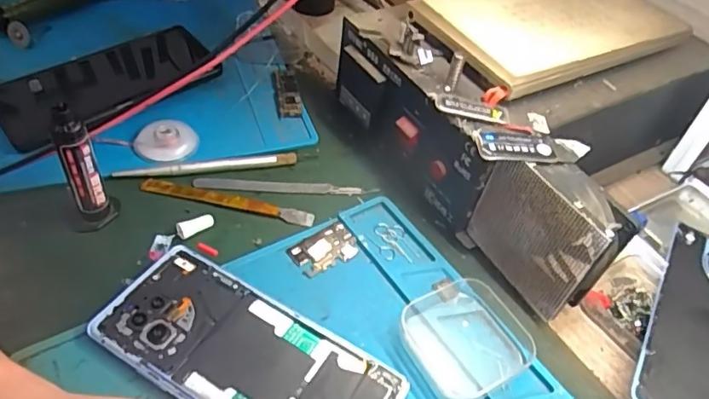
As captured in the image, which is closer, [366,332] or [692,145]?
[366,332]

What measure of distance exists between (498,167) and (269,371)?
17.2cm

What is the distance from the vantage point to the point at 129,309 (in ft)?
0.989

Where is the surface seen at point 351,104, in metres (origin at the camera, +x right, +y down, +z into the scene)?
(-0.002, -0.072, 0.415)

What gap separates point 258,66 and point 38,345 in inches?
11.41

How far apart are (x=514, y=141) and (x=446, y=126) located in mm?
45

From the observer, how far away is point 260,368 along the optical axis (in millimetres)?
286

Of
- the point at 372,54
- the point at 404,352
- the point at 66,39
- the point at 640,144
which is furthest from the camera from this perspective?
the point at 66,39

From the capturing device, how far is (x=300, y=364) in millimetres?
290

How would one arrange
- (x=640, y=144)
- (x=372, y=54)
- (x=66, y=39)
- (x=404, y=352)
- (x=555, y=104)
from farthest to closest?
(x=66, y=39) → (x=640, y=144) → (x=372, y=54) → (x=555, y=104) → (x=404, y=352)

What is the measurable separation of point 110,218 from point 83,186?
1.43 inches

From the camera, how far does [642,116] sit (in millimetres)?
419

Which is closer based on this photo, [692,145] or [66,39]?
[692,145]

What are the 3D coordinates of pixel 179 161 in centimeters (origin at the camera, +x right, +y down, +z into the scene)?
(-12.6, -2.7, 39.2)

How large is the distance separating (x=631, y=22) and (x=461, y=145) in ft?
0.602

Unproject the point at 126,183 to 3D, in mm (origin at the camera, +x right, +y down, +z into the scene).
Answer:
(-158, -11, 379)

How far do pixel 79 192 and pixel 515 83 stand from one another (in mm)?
272

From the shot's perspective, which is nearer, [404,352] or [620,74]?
[404,352]

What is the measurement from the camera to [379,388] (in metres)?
0.287

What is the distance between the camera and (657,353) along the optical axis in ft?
1.019

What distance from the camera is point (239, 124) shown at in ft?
1.420

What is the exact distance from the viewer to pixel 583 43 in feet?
1.231

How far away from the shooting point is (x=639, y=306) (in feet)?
1.099
